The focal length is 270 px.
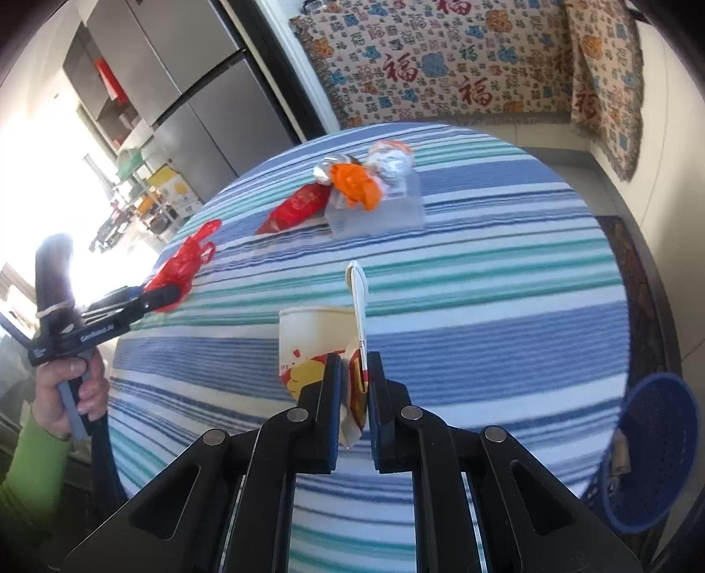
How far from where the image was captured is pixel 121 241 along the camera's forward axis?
319.3 cm

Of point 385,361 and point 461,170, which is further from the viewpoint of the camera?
point 461,170

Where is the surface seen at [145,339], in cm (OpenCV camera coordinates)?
(-28.4, 6.3, 29.6)

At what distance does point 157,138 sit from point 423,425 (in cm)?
178.5

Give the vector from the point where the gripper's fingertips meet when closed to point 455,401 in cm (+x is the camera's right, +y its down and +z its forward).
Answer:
(6.0, 2.6, 1.2)

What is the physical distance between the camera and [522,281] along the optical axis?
16.7 centimetres

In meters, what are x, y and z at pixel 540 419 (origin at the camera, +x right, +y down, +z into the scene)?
(0.107, 0.071, 0.114)

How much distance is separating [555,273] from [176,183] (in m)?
1.948

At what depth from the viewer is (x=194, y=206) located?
1.602m

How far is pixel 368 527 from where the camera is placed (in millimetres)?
111

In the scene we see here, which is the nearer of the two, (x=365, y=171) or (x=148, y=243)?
(x=365, y=171)

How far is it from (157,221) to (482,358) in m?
2.414

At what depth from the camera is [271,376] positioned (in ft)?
0.639

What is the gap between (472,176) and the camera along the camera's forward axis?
0.252 meters

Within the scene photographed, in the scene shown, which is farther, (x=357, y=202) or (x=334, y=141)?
(x=334, y=141)

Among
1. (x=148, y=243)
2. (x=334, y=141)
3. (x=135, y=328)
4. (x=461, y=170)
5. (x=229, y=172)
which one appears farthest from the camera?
(x=148, y=243)

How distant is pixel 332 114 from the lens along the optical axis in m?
0.907

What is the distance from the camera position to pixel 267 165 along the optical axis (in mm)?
497

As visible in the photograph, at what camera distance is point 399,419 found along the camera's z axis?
7.8 cm

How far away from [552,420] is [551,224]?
162 millimetres

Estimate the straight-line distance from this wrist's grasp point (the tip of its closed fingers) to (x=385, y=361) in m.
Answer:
0.049

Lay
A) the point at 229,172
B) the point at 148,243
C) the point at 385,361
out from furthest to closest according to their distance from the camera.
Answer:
the point at 148,243 → the point at 229,172 → the point at 385,361

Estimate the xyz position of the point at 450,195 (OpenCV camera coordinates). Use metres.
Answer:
(0.099, -0.096, 0.245)

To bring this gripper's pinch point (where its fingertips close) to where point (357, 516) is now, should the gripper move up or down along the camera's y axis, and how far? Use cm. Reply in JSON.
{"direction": "down", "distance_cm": 9.0}

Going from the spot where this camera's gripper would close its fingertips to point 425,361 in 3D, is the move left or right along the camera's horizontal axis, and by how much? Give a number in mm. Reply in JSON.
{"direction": "right", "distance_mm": 46}

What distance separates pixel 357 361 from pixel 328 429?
0.041 metres

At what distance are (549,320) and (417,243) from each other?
0.123 m
